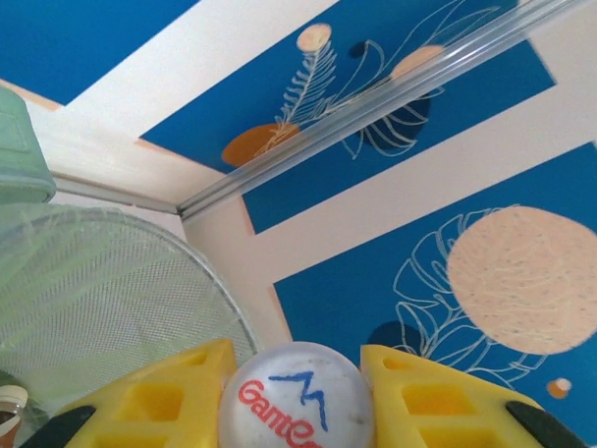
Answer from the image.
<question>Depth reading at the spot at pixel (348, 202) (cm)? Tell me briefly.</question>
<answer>Around 76.1 centimeters.</answer>
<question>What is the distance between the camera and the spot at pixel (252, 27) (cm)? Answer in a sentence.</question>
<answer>I'd estimate 48.2 centimeters.</answer>
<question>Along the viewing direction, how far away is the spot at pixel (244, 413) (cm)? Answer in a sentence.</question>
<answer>The spot at pixel (244, 413) sits about 6.2 centimeters away.</answer>
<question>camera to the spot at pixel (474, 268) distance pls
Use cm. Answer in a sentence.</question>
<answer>It's roughly 66.5 centimeters from the lens.</answer>
